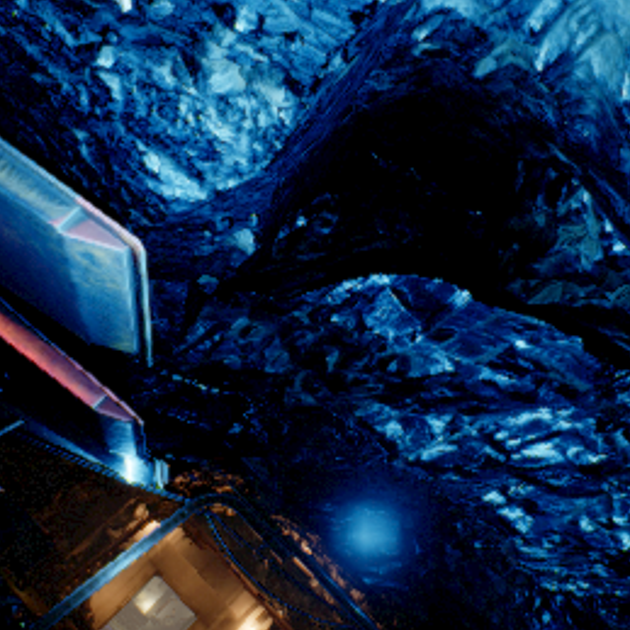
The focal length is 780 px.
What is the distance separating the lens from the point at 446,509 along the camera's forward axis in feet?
29.8

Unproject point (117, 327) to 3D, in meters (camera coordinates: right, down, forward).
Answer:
(-1.14, 0.05, 4.72)

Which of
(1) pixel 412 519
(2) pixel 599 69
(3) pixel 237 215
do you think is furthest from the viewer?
(1) pixel 412 519

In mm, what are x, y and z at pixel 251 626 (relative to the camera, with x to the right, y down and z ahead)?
(-1745, 9018, 23872)

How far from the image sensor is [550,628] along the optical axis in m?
8.67

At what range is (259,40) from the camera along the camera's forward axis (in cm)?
268

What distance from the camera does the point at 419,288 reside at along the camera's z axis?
5.51m

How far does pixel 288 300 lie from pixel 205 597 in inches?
813

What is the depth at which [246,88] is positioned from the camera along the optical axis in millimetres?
2884

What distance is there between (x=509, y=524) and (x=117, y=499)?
61.8ft

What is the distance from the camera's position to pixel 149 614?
5402 centimetres

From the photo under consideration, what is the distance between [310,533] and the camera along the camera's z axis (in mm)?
11526

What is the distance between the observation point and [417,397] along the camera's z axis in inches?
218

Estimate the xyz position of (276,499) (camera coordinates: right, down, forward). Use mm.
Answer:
(-531, 2704, 11960)

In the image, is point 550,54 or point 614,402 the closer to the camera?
point 550,54

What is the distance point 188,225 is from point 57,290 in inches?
43.4

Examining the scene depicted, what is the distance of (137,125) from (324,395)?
10.1 ft

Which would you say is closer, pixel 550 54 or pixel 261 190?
pixel 550 54

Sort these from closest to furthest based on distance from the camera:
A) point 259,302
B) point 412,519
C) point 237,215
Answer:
point 237,215 < point 259,302 < point 412,519

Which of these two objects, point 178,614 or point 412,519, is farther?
point 178,614

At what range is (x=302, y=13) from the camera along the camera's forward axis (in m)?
2.39

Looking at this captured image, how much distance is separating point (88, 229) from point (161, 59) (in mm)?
1031

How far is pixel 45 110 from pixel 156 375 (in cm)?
377
